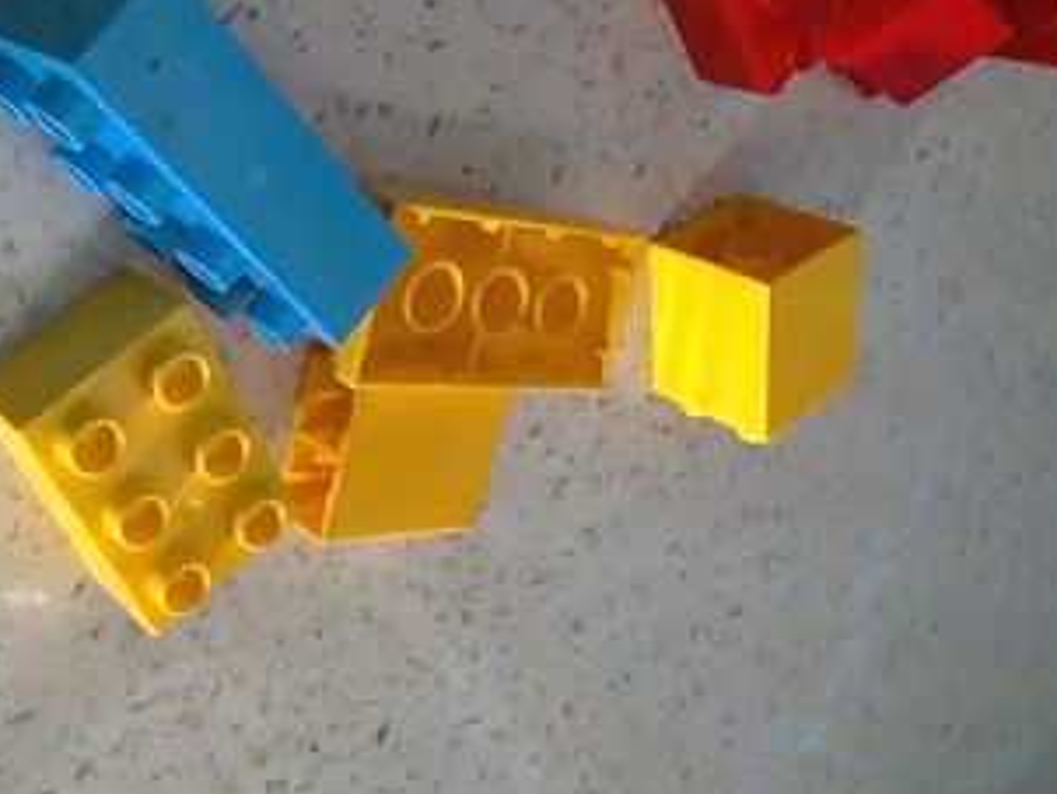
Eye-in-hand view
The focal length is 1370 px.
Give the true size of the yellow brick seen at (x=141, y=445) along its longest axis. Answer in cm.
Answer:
Along its longest axis, the yellow brick seen at (x=141, y=445) measures 5.1 centimeters.
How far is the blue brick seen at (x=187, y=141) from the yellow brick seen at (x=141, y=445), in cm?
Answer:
The straight-line distance between the blue brick seen at (x=187, y=141) and the yellow brick seen at (x=141, y=445) is 5.0 centimeters.
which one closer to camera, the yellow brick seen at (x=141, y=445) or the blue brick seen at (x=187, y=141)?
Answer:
Of the yellow brick seen at (x=141, y=445) and the blue brick seen at (x=187, y=141), the shallower in depth is the blue brick.
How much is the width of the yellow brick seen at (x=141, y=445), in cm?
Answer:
The breadth of the yellow brick seen at (x=141, y=445) is about 3.3 centimeters.
